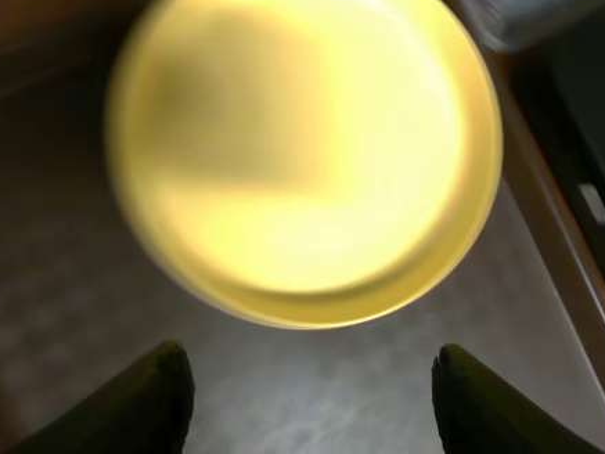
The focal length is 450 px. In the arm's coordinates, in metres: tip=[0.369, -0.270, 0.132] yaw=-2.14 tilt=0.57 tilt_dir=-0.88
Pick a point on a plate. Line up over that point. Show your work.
Plate: pixel (303, 136)
Where the gripper would land: (259, 296)
Offset right in the image ≈ 0.021 m
Offset up in the image ≈ 0.081 m
Image right, in the arm's axes = (cos(yaw), sin(yaw)) = (cos(-2.14), sin(-2.14)) = (-0.539, -0.842)
Image up, in the arm's axes = (-sin(yaw), cos(yaw)) = (0.842, -0.539)
Move = offset right * image right + offset up * image up = 0.021 * (-0.539, -0.842) + 0.081 * (0.842, -0.539) = (0.057, -0.061) m
Goal = tip + move = (0.369, -0.270) + (0.057, -0.061) = (0.426, -0.331) m
Distance to move = sqrt(0.057^2 + (-0.061)^2) = 0.083 m
Lined up before moving (within 0.02 m)? 0.083 >= 0.02, so no
